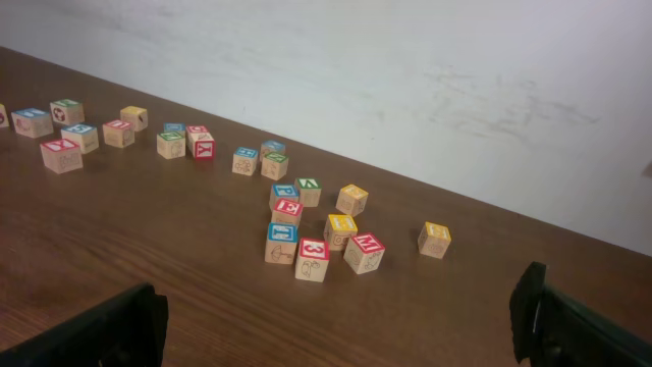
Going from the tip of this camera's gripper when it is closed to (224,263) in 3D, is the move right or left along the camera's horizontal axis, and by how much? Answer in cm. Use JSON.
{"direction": "left", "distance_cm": 10.1}

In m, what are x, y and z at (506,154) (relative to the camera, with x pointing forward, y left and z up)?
(0.558, -0.312, 0.048)

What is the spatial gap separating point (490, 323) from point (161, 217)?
37.8cm

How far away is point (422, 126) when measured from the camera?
1.912 feet

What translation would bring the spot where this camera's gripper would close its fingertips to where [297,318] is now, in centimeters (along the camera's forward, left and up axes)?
(20.4, 2.2, -8.8)

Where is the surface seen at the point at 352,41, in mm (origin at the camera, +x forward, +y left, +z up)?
(562, -51, 241)

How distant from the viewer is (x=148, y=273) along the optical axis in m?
0.308

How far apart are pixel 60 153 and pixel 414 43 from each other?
1.724ft

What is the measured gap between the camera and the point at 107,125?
48.8 centimetres

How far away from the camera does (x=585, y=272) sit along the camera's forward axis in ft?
1.521

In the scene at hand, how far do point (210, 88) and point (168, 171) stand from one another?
0.279 m

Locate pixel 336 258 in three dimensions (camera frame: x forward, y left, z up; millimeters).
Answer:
(381, -16, -87)

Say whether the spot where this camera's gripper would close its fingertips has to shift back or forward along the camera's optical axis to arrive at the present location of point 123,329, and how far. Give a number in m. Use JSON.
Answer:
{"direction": "back", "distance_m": 0.025}

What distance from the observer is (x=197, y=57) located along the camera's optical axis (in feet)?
2.170

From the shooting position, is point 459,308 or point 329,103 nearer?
point 459,308

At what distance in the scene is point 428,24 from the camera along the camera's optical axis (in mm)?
519

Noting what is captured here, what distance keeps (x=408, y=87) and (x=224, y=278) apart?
42.8 centimetres

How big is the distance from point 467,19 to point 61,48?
87.0 centimetres

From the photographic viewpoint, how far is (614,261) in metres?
0.511

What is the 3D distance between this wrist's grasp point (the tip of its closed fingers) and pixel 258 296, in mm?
236

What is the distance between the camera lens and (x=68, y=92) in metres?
0.648

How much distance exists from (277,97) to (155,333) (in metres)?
0.601

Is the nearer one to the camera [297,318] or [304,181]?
[297,318]

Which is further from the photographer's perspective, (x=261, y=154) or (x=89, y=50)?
(x=89, y=50)

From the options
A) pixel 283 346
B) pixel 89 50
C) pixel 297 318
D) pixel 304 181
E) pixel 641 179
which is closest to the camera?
pixel 283 346

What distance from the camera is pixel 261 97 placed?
654 mm

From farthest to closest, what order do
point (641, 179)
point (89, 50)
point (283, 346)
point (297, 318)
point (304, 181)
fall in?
point (89, 50), point (641, 179), point (304, 181), point (297, 318), point (283, 346)
